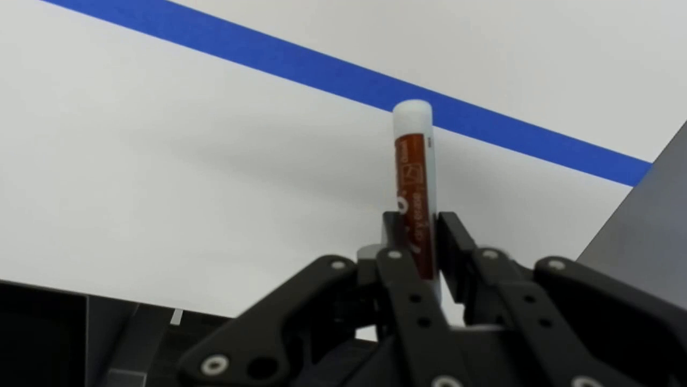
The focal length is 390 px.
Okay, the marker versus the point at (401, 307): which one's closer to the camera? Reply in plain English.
In the comparison between the marker and the point at (401, 307), the closer to the camera is the point at (401, 307).
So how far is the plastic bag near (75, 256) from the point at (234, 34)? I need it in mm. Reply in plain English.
I can't see the plastic bag here.
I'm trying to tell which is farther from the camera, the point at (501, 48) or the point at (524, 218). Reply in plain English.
As for the point at (501, 48) and the point at (524, 218), the farther away is the point at (524, 218).
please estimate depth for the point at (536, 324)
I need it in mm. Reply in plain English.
Looking through the camera, the point at (536, 324) is about 88 millimeters away.
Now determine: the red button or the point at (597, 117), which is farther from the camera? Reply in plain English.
I don't see any red button in this image.
